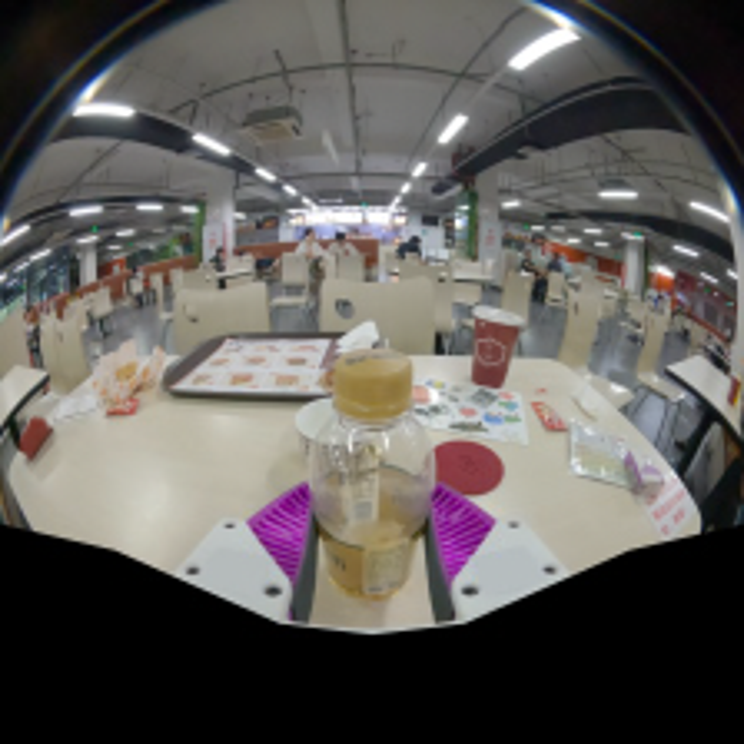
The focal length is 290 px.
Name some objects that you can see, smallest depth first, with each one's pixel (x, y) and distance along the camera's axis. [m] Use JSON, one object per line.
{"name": "white bowl", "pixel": [310, 420], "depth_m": 0.276}
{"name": "clear plastic packet", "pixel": [592, 453], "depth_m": 0.291}
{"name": "round red coaster", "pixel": [463, 466], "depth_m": 0.296}
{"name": "red sauce packet", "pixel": [546, 413], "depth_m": 0.388}
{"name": "red paper cup", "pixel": [496, 330], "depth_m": 0.416}
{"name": "brown serving tray", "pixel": [200, 353], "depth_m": 0.543}
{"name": "crumpled white napkin", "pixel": [363, 337], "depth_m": 0.583}
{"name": "beige chair", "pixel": [197, 317], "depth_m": 0.779}
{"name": "beige chair", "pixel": [403, 313], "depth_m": 0.827}
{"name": "beige chair", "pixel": [579, 337], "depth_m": 1.185}
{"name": "beige chair", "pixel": [293, 267], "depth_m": 3.666}
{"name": "beige chair", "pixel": [556, 293], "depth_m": 3.746}
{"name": "beige chair", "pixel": [350, 267], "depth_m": 3.982}

